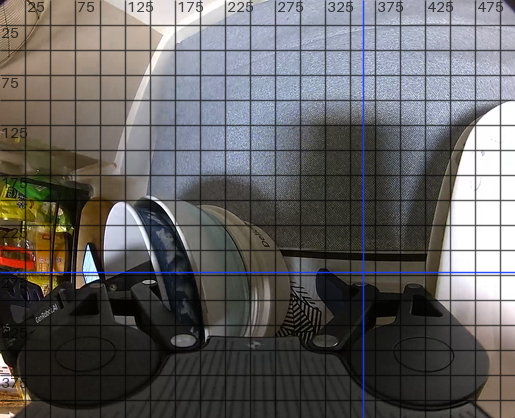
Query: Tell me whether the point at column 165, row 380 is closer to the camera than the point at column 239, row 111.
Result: Yep.
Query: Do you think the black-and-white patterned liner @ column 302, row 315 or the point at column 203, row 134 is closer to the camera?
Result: black-and-white patterned liner @ column 302, row 315
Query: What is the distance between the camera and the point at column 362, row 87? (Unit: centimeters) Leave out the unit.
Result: 15.9
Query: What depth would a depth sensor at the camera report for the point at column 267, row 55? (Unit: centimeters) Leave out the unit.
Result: 21.8
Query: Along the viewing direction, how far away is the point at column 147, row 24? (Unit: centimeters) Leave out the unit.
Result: 25.3
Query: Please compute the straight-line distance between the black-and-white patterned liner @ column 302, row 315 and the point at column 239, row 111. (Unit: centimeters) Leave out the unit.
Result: 19.7
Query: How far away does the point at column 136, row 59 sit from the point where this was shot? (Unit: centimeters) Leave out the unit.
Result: 25.9
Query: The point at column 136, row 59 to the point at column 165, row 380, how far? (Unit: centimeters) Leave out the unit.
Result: 37.0
